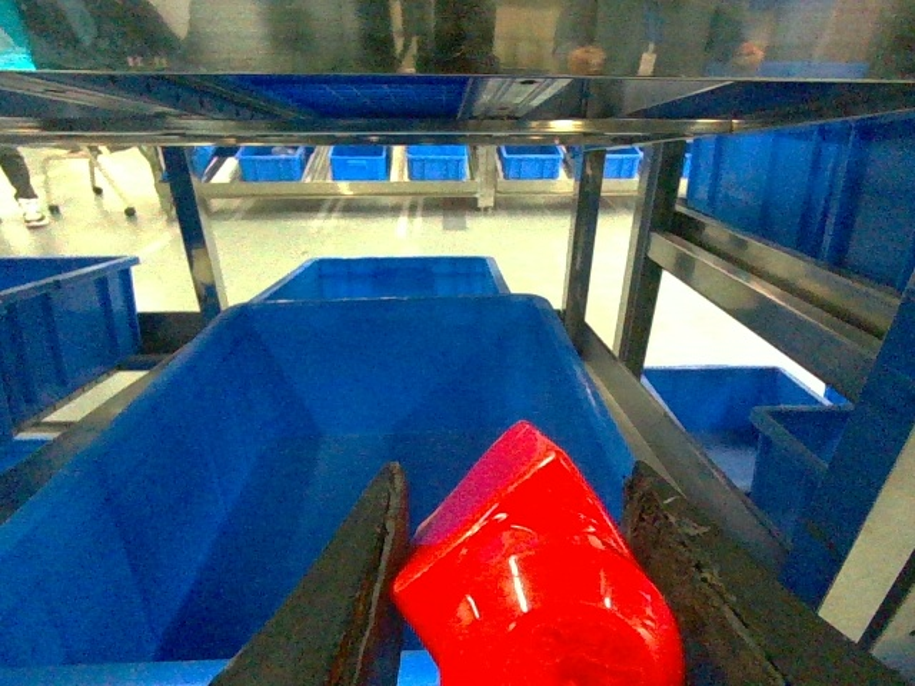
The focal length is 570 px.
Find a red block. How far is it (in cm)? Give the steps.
Pixel: (536, 586)
Opposite edges: (435, 660), (622, 539)
Apparent size = sqrt((622 - 435)^2 + (660 - 539)^2) = 223 px
Physical size ≈ 2.9 cm
Depth = focal length * physical size / apparent size = 570 * 2.9 / 223 = 7.4 cm
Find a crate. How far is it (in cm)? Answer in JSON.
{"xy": [259, 458], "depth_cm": 61.1}
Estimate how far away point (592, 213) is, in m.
0.966
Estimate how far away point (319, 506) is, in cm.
55.5
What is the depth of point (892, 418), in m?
0.283
